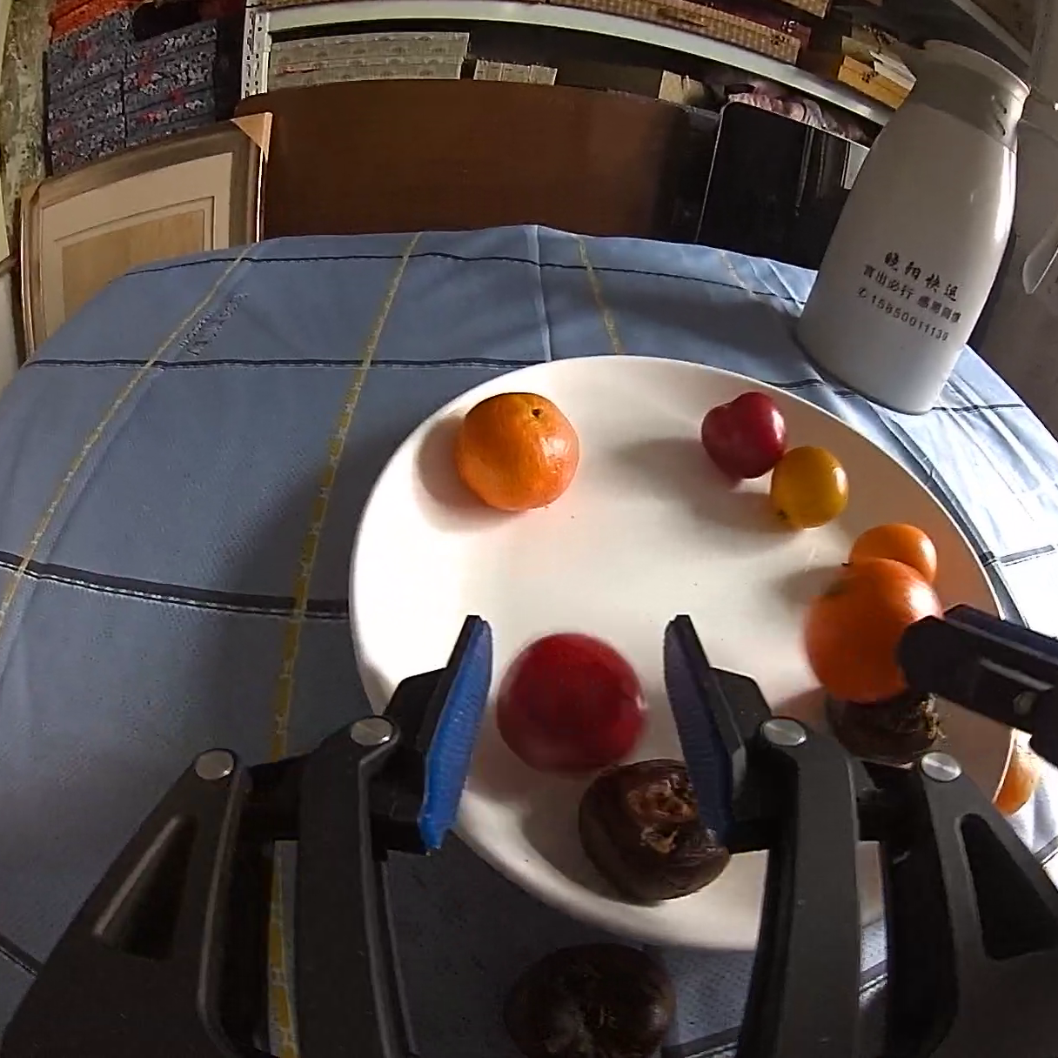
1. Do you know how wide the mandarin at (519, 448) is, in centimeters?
4.7cm
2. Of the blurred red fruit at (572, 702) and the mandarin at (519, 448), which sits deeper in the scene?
That would be the mandarin.
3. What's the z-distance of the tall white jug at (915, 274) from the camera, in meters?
The depth is 0.295m.
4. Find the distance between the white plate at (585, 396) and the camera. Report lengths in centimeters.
The depth is 24.8cm.
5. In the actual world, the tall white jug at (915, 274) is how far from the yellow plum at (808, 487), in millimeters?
221mm or so.
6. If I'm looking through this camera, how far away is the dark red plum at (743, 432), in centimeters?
The camera is 23.0cm from the dark red plum at (743, 432).
